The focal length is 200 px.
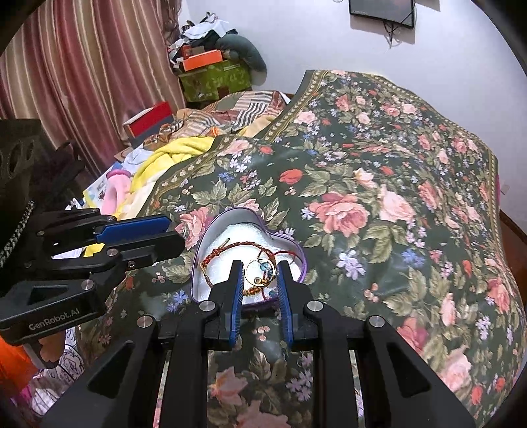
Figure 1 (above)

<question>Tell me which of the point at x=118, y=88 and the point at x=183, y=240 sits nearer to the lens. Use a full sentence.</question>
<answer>Of the point at x=118, y=88 and the point at x=183, y=240, the lower depth value goes to the point at x=183, y=240.</answer>
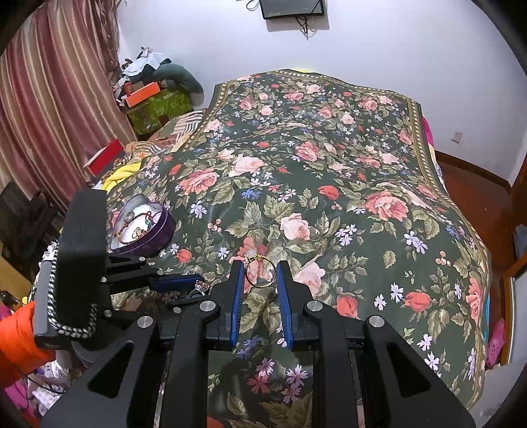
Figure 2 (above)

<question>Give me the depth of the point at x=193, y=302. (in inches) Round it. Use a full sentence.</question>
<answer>From the lens, the point at x=193, y=302 is about 7 inches away.</answer>
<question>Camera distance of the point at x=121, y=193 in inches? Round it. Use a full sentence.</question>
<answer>Relative to the camera, the point at x=121, y=193 sits at a depth of 14 inches.</answer>
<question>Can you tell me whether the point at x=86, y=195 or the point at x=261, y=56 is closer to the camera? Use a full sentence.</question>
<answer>Looking at the point at x=86, y=195 and the point at x=261, y=56, the camera sits closer to the point at x=86, y=195.</answer>
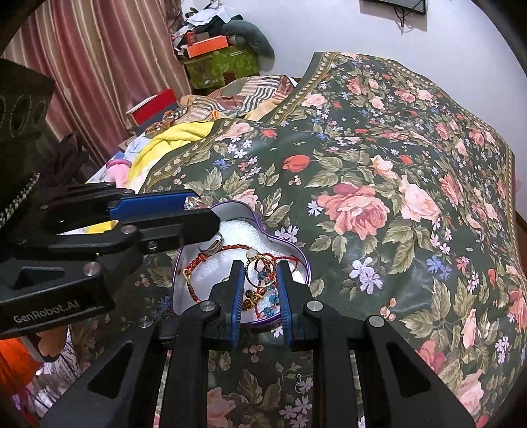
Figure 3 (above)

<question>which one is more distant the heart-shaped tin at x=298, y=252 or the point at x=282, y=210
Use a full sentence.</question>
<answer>Of the pair the heart-shaped tin at x=298, y=252 and the point at x=282, y=210, the one farther out is the point at x=282, y=210.</answer>
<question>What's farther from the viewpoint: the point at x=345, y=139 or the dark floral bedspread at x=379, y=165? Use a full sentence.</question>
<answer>Ranking the point at x=345, y=139 and the dark floral bedspread at x=379, y=165 by depth, the farther comes out as the point at x=345, y=139.</answer>
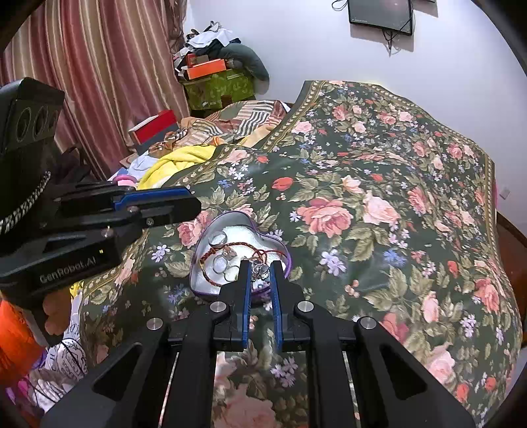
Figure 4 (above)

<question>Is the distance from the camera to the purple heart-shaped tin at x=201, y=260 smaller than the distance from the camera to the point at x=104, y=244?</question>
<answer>No</answer>
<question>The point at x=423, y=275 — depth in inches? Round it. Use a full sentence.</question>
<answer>Measured from the camera, the point at x=423, y=275 is 6 inches away.</answer>
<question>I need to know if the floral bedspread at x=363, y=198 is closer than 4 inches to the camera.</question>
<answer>No</answer>
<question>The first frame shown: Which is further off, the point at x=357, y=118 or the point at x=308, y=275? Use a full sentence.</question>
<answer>Out of the point at x=357, y=118 and the point at x=308, y=275, the one further from the camera is the point at x=357, y=118.</answer>
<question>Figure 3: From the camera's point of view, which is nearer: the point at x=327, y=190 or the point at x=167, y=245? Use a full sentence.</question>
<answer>Between the point at x=327, y=190 and the point at x=167, y=245, the one closer to the camera is the point at x=167, y=245.</answer>
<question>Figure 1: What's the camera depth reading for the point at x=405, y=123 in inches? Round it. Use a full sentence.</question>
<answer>The range from the camera to the point at x=405, y=123 is 17 inches.</answer>
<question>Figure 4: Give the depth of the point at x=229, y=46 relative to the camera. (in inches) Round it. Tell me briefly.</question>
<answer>The camera depth at the point at x=229, y=46 is 43 inches.</answer>
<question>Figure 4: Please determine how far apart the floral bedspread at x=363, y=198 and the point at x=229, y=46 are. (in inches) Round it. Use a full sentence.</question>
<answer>The straight-line distance between the floral bedspread at x=363, y=198 and the point at x=229, y=46 is 60 inches.</answer>
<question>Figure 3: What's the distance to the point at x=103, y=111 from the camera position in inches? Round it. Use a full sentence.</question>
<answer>Judging by eye, the point at x=103, y=111 is 41 inches from the camera.</answer>
